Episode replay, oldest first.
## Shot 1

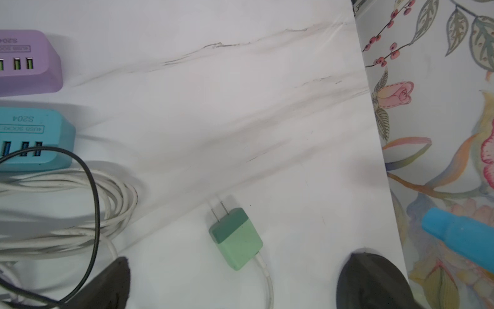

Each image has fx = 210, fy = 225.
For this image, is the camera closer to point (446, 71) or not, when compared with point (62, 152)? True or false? false
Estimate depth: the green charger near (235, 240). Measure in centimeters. ~21.8 cm
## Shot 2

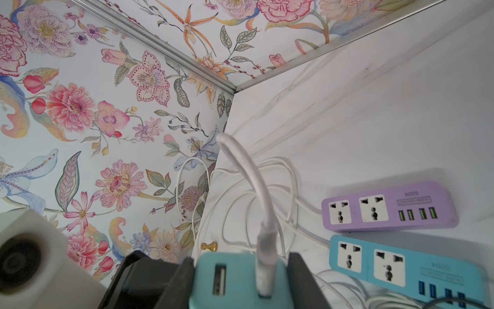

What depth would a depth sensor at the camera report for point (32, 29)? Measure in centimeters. ~52.7 cm
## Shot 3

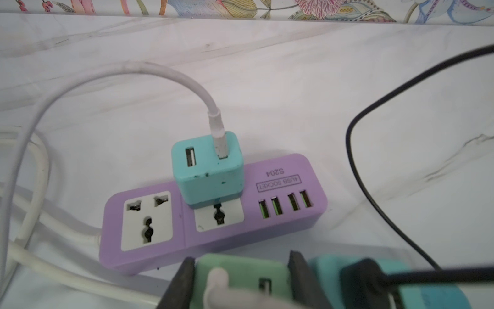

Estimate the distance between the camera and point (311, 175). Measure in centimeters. ~16.2 cm
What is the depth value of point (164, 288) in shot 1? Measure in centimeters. ~20.5 cm
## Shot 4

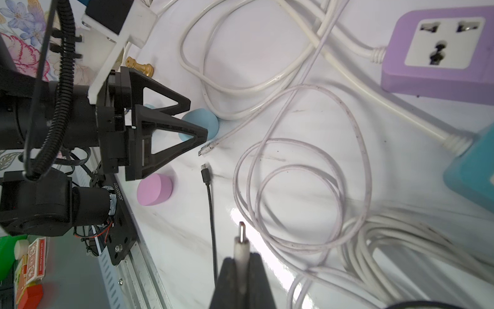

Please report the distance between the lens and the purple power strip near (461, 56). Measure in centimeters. ~14.7 cm
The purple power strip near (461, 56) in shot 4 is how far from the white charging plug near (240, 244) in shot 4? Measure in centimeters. ~18.1 cm
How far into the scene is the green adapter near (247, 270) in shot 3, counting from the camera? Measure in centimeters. ~8.6 cm
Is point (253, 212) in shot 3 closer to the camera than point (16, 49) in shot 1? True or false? true
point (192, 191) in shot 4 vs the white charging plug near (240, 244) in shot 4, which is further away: point (192, 191) in shot 4
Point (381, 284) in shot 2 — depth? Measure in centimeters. ~28.4 cm
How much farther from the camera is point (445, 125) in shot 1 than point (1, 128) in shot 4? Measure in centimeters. 21.8 cm
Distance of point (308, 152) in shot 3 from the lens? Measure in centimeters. ~21.0 cm
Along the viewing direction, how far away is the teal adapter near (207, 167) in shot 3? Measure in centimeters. ~11.7 cm
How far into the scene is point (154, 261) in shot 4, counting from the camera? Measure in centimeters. ~30.6 cm
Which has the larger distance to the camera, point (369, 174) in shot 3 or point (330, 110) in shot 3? point (330, 110) in shot 3
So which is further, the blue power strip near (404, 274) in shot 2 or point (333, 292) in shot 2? point (333, 292) in shot 2
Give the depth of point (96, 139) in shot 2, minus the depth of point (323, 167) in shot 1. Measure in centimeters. 29.4 cm
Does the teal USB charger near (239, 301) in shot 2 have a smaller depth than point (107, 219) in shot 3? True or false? true
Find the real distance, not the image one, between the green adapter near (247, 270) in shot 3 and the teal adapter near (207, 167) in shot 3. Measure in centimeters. ~5.3 cm
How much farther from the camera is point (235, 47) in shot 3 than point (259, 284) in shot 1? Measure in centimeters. 7.1 cm
